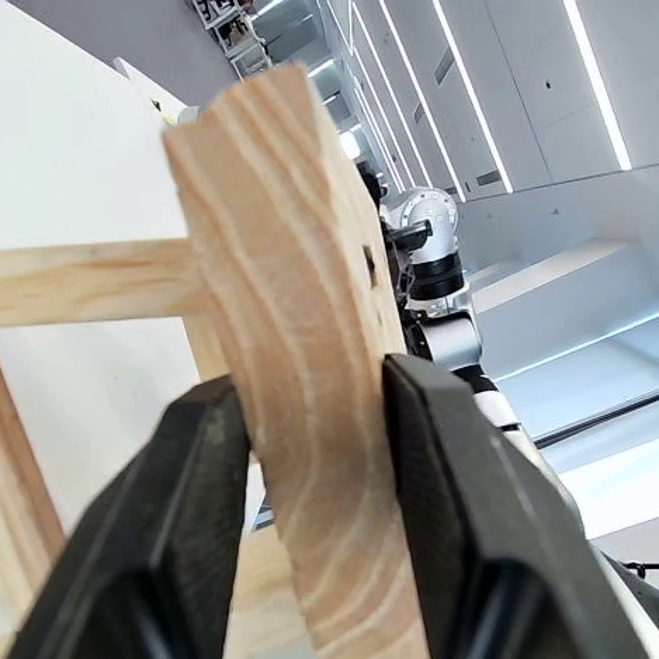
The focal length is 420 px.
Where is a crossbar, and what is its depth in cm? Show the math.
Position in the image: (7, 290)
Edges: (10, 250), (15, 326)
Size in pixels = √((15 - 10)² + (326 - 250)²) = 76 px
True size ≈ 2.0 cm
Depth = focal length · true size / size in pixels = 420 · 2.0 / 76 = 11.1 cm
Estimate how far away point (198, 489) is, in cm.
6.2
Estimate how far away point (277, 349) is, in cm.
8.1
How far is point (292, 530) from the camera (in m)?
0.089
